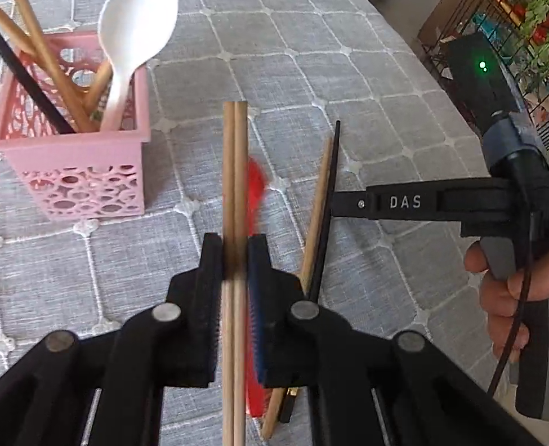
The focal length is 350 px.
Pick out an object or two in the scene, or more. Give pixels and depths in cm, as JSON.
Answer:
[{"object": "pink holder", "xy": [75, 164], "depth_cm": 14.4}, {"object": "white spoon", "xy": [135, 17], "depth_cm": 12.4}]

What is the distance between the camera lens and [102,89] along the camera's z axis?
16.0 centimetres

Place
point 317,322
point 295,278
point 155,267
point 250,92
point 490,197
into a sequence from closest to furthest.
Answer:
1. point 317,322
2. point 295,278
3. point 490,197
4. point 155,267
5. point 250,92

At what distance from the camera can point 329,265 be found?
0.25 m

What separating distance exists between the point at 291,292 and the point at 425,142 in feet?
0.97

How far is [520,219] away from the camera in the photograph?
0.422 feet

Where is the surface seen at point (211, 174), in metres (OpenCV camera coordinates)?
(-0.045, -0.035, 0.248)

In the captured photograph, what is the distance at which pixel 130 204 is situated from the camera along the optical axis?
0.20 meters

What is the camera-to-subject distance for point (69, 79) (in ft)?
0.49

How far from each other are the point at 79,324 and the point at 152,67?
21.7 cm

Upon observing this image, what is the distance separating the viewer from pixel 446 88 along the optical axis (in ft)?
1.88

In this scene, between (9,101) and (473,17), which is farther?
(473,17)

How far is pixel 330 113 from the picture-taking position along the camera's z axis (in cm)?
30.7

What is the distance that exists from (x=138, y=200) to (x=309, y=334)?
0.506ft

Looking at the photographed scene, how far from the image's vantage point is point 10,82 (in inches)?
4.76

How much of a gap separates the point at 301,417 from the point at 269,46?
0.33 metres

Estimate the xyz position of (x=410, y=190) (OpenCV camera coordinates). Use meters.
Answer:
(0.066, -0.014, 0.160)

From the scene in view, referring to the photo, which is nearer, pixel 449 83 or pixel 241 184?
pixel 241 184
